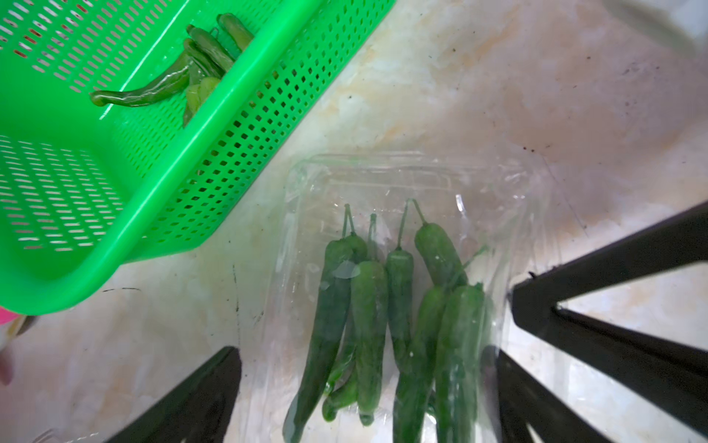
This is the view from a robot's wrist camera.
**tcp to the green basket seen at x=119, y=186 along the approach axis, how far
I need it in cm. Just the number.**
16.8

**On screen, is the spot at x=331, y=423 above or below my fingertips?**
below

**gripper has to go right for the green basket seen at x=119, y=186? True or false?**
false

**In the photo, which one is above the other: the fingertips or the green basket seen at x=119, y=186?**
the green basket seen at x=119, y=186

